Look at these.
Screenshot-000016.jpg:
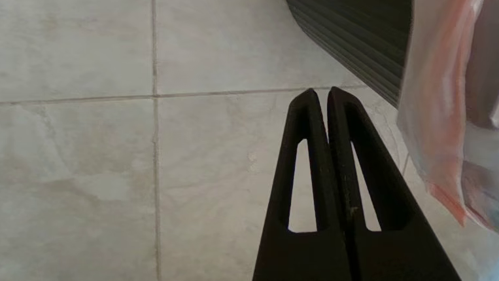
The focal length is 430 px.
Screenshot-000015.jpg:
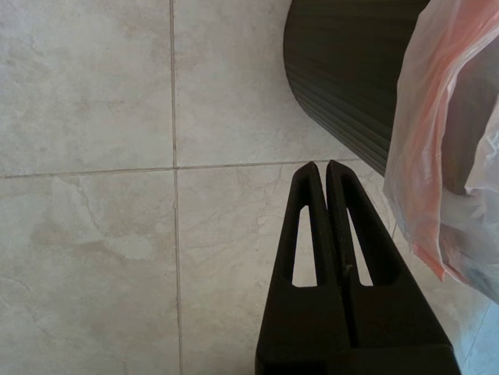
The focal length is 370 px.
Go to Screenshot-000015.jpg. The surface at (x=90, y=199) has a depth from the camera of thirty-eight centimetres.
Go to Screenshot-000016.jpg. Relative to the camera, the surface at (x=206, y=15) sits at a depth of thirty-seven centimetres.
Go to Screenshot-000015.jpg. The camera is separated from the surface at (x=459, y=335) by seventy-seven centimetres.
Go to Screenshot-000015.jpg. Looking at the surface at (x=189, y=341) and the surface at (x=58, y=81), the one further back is the surface at (x=189, y=341).
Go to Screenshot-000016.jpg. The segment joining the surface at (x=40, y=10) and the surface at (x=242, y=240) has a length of thirty-one centimetres.
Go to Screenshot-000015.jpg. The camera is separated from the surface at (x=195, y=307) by forty-seven centimetres.
